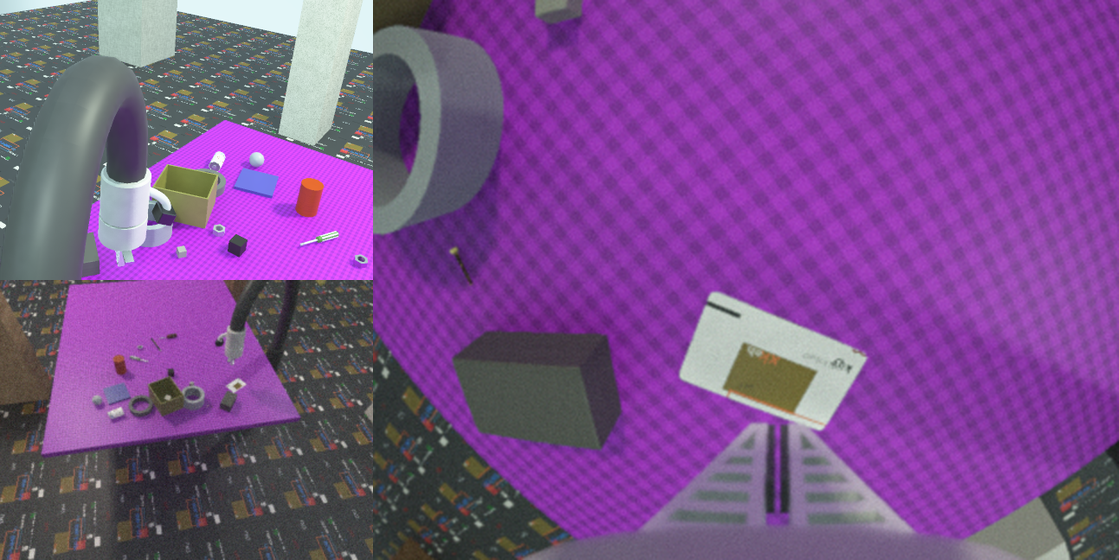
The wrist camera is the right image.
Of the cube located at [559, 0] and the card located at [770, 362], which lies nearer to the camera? the cube
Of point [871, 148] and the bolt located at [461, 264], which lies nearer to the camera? point [871, 148]
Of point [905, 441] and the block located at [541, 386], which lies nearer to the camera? the block located at [541, 386]
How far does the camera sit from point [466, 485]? 125.7 cm
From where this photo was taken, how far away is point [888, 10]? 15.5 cm
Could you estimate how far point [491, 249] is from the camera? 20.6 cm
